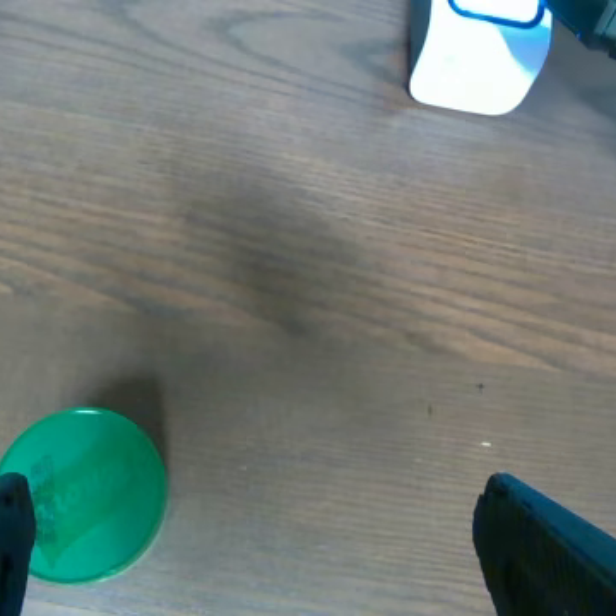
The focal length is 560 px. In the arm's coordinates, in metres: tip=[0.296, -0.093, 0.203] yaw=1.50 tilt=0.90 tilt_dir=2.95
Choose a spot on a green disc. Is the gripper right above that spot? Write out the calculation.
Green disc: pixel (84, 456)
Where the gripper would land: (186, 545)
Error right in the picture ≈ -0.044 m
Error up in the picture ≈ 0.029 m
Picture right, in the arm's axes = (cos(yaw), sin(yaw)) = (cos(1.50), sin(1.50)) = (0.071, 0.997)
Picture up, in the arm's axes = (-sin(yaw), cos(yaw)) = (-0.997, 0.071)
Move = error right * picture right + error up * picture up = -0.044 * (0.071, 0.997) + 0.029 * (-0.997, 0.071) = (-0.032, -0.042) m
Target = tip + move = (0.296, -0.093) + (-0.032, -0.042) = (0.264, -0.135) m
Distance to move = sqrt((-0.032)^2 + (-0.042)^2) = 0.053 m
Lined up (within 0.02 m)? 0.053 >= 0.02, so no
